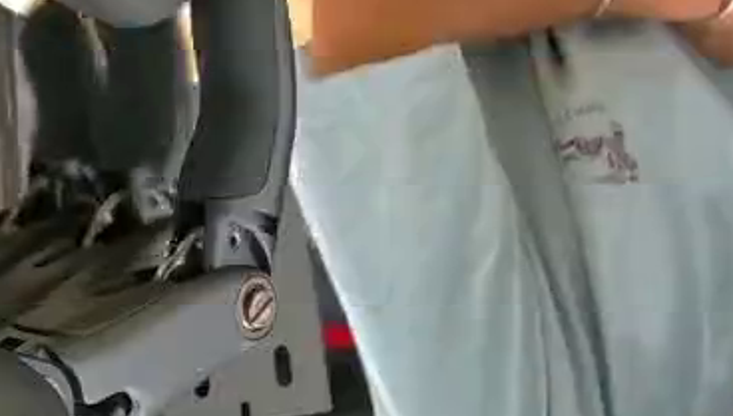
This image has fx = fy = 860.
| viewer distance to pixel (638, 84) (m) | 0.569 |
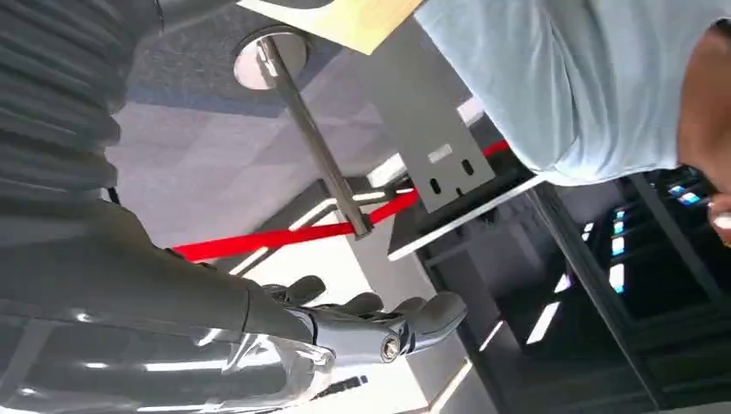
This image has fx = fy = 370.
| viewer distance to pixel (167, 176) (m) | 2.036 |
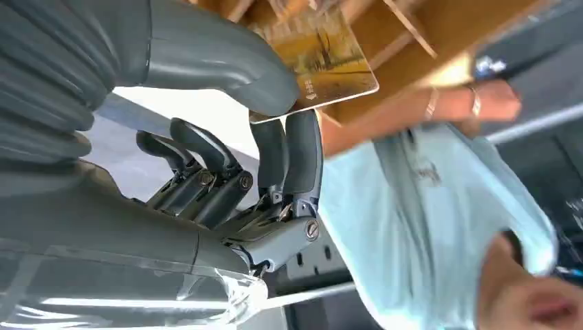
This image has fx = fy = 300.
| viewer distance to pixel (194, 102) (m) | 0.419 |
